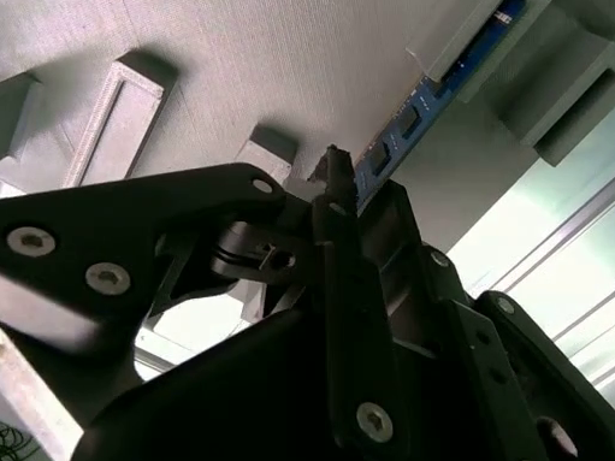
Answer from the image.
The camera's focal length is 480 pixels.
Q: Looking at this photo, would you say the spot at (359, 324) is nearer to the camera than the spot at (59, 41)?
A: Yes
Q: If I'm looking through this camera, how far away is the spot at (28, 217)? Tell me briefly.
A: It's roughly 75 mm from the lens.
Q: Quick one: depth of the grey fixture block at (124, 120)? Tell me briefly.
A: The camera is 156 mm from the grey fixture block at (124, 120).
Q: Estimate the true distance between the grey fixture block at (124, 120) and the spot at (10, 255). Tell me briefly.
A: roughly 99 mm
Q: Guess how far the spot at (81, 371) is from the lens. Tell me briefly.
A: The camera is 67 mm from the spot at (81, 371).
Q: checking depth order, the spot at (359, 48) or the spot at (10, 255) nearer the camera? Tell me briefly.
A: The spot at (10, 255) is nearer the lens.
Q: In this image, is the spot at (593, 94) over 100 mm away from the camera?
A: Yes
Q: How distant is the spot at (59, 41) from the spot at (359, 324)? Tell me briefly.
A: roughly 137 mm
